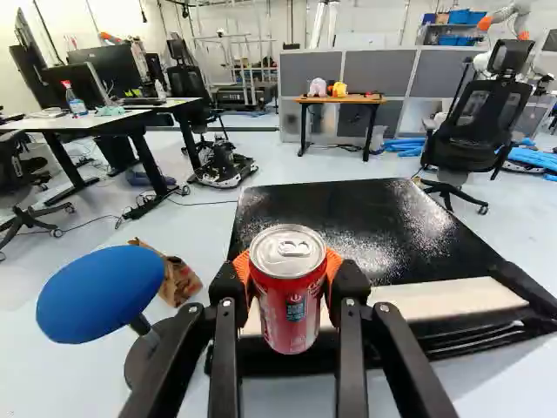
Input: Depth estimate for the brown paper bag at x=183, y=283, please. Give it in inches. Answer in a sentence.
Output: In camera coordinates, the brown paper bag at x=183, y=283 has a depth of 42.5 in.
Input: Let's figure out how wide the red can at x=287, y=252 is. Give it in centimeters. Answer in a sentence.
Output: The red can at x=287, y=252 measures 4.7 cm across.
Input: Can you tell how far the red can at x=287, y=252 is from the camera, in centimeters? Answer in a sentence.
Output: The estimated depth of the red can at x=287, y=252 from the camera is 15.0 cm.
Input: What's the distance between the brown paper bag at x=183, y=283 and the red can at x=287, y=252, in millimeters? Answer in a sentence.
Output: The real-world distance between the brown paper bag at x=183, y=283 and the red can at x=287, y=252 is approximately 1119 mm.
